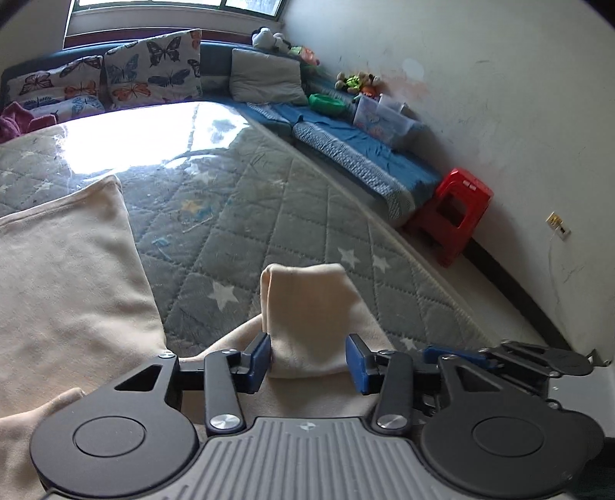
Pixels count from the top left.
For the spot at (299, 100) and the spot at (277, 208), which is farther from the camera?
The spot at (299, 100).

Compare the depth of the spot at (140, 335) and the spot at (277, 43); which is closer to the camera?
The spot at (140, 335).

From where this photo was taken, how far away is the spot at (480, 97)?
136 cm.

